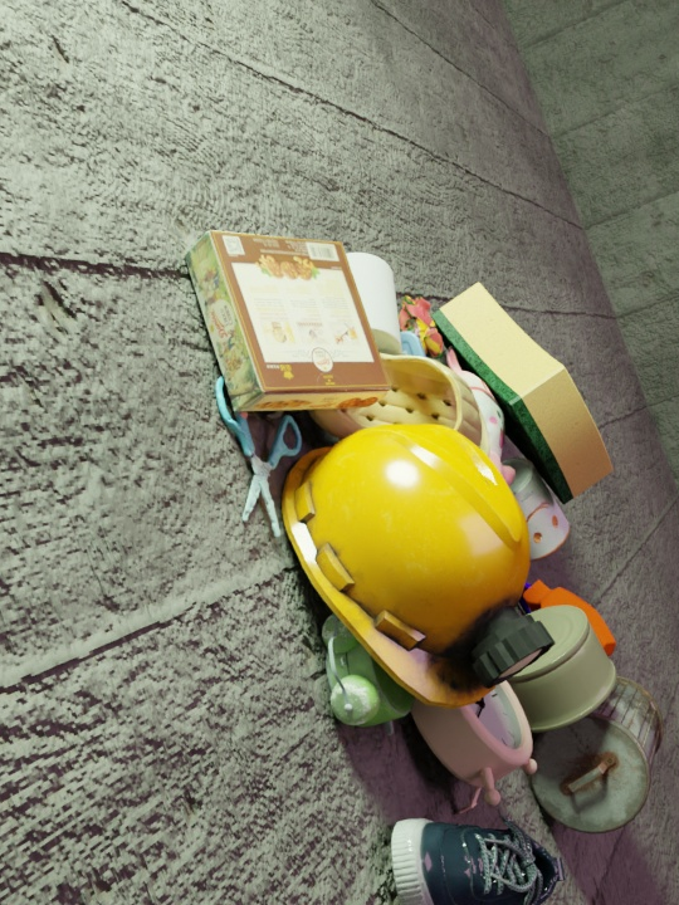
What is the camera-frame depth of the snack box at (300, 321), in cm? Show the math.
Edge pixels: (191, 248), (385, 393)
Real size parallel to the image plane ≈ 19.9 cm
Size in pixels = sqrt((385 - 191)^2 + (393 - 248)^2) = 242 px
Focal length ≈ 1150 px
Distance from the camera = focal length * real size / size in pixels = 1150 * 19.9 / 242 = 94.6 cm
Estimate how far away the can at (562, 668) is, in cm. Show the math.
Edge pixels: (531, 612), (582, 719)
Real size parallel to the image plane ≈ 12.7 cm
Size in pixels = sqrt((582 - 531)^2 + (719 - 612)^2) = 119 px
Distance from the camera = focal length * real size / size in pixels = 1150 * 12.7 / 119 = 122.7 cm
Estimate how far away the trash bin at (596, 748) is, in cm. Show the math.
Edge pixels: (619, 676), (619, 829)
Real size parallel to the image plane ≈ 17.4 cm
Size in pixels = 829 - 676 = 153 px
Distance from the camera = focal length * real size / size in pixels = 1150 * 17.4 / 153 = 130.8 cm
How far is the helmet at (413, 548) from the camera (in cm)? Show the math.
Edge pixels: (358, 430), (472, 703)
Real size parallel to the image plane ≈ 24.2 cm
Size in pixels = sqrt((472 - 358)^2 + (703 - 430)^2) = 296 px
Distance from the camera = focal length * real size / size in pixels = 1150 * 24.2 / 296 = 94.0 cm
